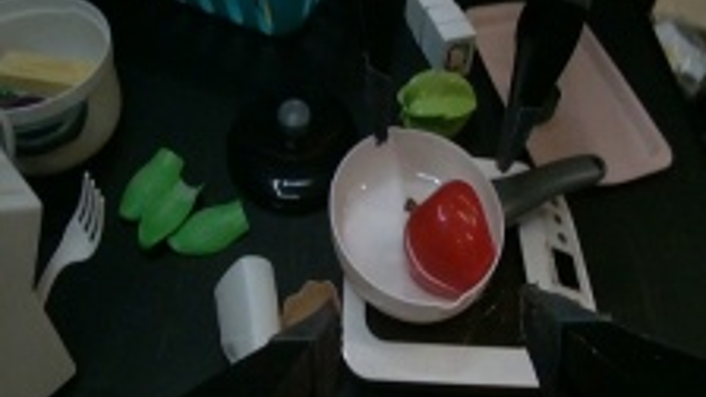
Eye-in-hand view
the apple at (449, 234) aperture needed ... 5.3 cm
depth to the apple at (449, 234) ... 29.2 cm
